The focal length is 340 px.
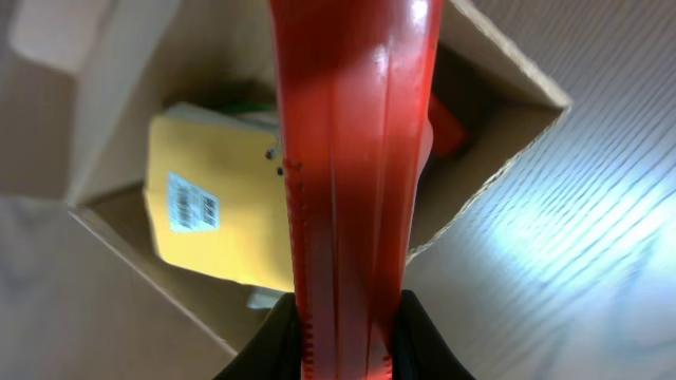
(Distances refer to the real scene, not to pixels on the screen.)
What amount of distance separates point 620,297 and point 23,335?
1.873 ft

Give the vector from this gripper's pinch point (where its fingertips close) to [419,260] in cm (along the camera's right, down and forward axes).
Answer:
(5.9, 1.7, 15.6)

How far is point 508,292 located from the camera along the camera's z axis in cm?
24.4

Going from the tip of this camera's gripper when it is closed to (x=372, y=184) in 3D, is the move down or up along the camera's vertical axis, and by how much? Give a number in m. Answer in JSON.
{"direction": "up", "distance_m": 0.035}

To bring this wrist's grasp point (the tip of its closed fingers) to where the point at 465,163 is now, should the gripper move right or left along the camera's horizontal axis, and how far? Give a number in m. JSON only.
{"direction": "right", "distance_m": 0.066}

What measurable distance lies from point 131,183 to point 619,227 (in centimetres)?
30.4

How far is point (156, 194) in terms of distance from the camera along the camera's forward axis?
0.16 meters

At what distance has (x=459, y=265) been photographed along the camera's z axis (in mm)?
246

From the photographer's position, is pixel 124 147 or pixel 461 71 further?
pixel 461 71

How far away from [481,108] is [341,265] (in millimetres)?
179

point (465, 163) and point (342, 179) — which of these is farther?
point (465, 163)

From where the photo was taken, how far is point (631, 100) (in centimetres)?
19.6

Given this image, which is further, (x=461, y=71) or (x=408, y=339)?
(x=461, y=71)

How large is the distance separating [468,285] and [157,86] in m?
0.23

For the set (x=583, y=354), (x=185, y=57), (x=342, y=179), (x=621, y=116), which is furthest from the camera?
(x=583, y=354)

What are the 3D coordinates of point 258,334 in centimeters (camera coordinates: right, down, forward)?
(-1.7, 2.9, 6.9)

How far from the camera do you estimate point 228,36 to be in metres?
0.18

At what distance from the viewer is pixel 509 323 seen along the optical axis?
25.1cm

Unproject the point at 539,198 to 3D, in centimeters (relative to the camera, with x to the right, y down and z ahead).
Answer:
(12.9, 0.5, 22.2)

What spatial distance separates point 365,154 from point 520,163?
0.19 metres

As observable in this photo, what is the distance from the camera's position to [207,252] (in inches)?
6.71

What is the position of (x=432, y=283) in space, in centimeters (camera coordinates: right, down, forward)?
(6.8, 6.9, 25.4)

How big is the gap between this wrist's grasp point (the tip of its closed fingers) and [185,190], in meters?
0.10

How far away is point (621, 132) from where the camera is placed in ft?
0.66

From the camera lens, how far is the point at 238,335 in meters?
0.19

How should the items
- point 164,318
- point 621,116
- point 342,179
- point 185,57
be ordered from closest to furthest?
point 342,179, point 185,57, point 621,116, point 164,318

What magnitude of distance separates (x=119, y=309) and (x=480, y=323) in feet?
1.09
